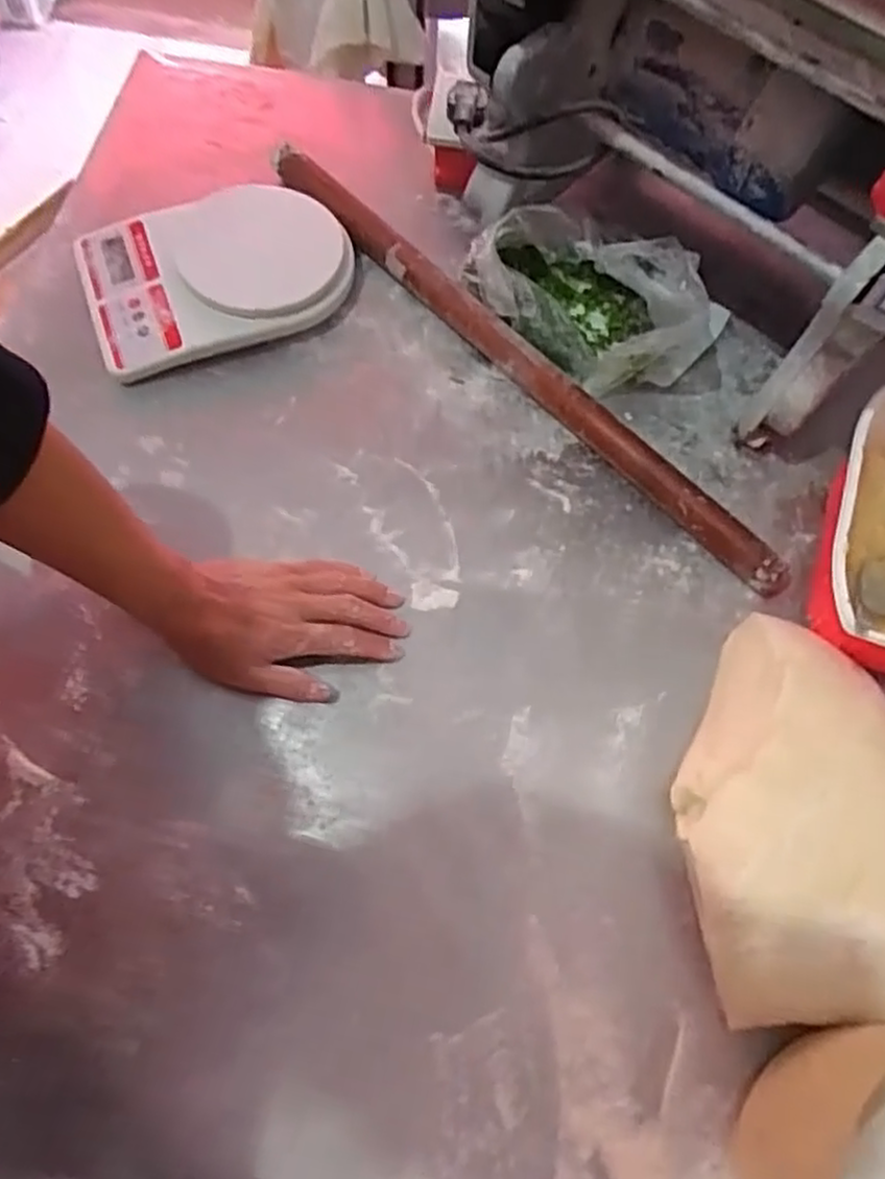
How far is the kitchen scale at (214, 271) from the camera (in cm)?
64.1
